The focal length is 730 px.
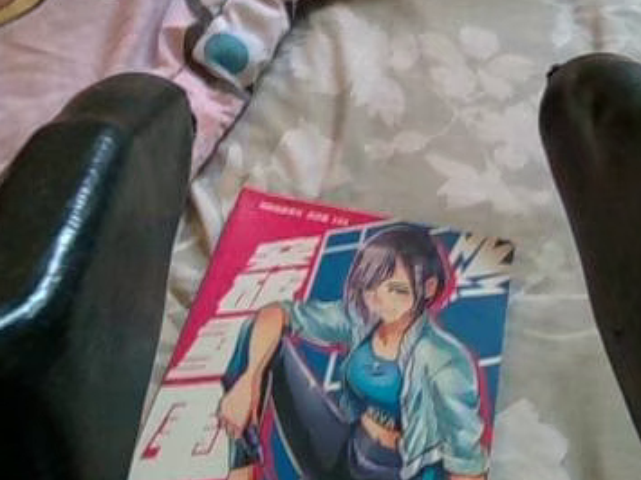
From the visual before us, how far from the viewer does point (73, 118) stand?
2.98 inches

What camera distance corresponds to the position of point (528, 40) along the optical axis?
47.4cm

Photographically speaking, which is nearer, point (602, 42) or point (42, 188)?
point (42, 188)

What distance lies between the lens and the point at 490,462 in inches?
12.77

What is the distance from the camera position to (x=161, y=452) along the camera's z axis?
0.317 meters

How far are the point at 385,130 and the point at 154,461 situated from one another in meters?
0.220

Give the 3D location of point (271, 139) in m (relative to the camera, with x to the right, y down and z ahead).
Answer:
(-0.029, -0.058, 0.418)

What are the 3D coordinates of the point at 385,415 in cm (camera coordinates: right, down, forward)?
(2.8, 7.7, 32.4)

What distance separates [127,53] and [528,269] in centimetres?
25.5

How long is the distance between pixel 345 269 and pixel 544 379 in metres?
0.109

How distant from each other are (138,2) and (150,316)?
38.6 centimetres

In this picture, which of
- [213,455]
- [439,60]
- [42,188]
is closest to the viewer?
[42,188]

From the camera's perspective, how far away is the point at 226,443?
0.318m

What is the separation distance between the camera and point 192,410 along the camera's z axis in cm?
32.6

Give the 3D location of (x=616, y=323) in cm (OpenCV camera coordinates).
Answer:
(3.4, 1.0, 8.2)

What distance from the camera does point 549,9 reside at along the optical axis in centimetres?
49.3

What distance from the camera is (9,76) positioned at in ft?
1.300

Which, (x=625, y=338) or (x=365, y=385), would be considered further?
(x=365, y=385)

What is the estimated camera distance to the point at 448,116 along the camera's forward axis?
43.5 cm

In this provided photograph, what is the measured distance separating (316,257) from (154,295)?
283mm

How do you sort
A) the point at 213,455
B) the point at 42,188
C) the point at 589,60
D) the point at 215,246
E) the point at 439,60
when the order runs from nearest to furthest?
1. the point at 42,188
2. the point at 589,60
3. the point at 213,455
4. the point at 215,246
5. the point at 439,60

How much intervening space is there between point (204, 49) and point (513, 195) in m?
0.201
